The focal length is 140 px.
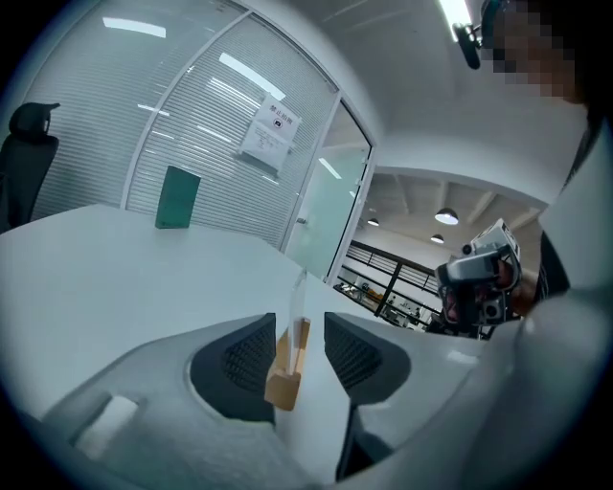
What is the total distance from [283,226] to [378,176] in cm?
428.0

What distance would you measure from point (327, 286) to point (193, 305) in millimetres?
430

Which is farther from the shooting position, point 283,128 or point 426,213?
point 426,213

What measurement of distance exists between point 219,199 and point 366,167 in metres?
1.90

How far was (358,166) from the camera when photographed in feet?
6.06

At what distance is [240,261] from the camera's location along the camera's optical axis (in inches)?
19.07

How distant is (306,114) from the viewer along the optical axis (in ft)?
3.16

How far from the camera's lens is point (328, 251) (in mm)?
2001

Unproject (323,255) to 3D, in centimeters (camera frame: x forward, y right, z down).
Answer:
(203.8, 27.3, 18.0)

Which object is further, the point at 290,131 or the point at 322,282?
the point at 290,131

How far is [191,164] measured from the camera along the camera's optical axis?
24.70 inches

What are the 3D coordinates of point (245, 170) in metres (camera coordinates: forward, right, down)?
(0.849, -0.381, -0.469)

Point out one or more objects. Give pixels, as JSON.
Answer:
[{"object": "small light wooden block holder", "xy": [284, 378]}, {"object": "thin clear plastic card", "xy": [299, 300]}]

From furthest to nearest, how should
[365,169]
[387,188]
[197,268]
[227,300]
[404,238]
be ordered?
[404,238]
[387,188]
[365,169]
[197,268]
[227,300]

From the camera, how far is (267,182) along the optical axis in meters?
0.97

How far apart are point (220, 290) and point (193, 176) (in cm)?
56.8

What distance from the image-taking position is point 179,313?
176 mm

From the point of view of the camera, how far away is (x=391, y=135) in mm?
1781
